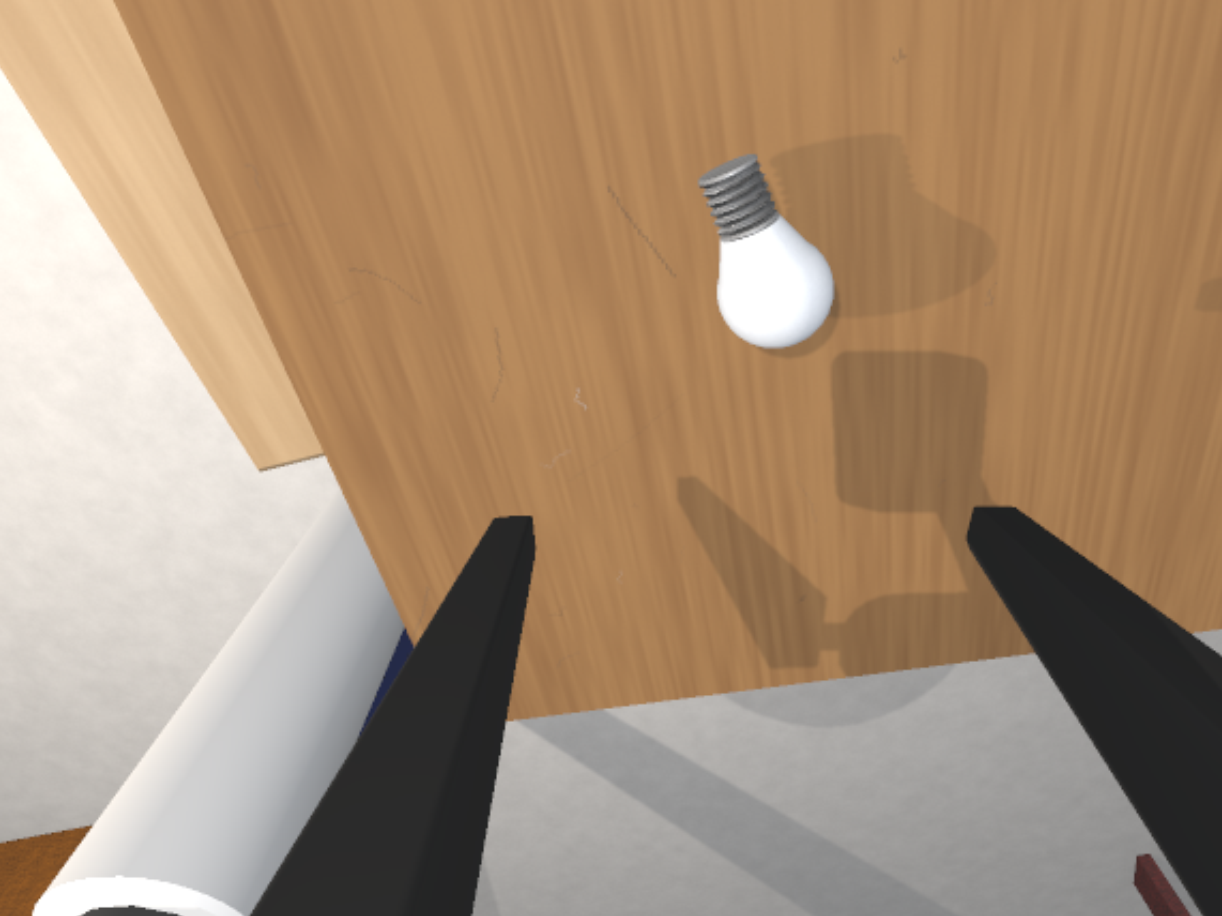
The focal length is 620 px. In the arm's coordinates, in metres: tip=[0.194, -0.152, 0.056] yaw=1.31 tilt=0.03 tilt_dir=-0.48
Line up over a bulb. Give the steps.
Bulb: at (762, 262)
Where the gripper would land: (703, 339)
Gap right in the picture: about 0.010 m
Gap up in the picture: about 0.026 m
Picture right, in the arm's axes = (cos(yaw), sin(yaw)) = (cos(1.31), sin(1.31)) = (0.258, 0.966)
Picture up, in the arm's axes = (-sin(yaw), cos(yaw)) = (-0.966, 0.258)
Move = gap right * picture right + gap up * picture up = 0.010 * (0.258, 0.966) + 0.026 * (-0.966, 0.258) = (-0.023, 0.016) m
New position = tip + move = (0.194, -0.152) + (-0.023, 0.016) = (0.171, -0.136) m
Length of the move = sqrt((-0.023)^2 + 0.016^2) = 0.028 m
Lined up to begin with (within 0.02 m)? 0.028 >= 0.02, so no
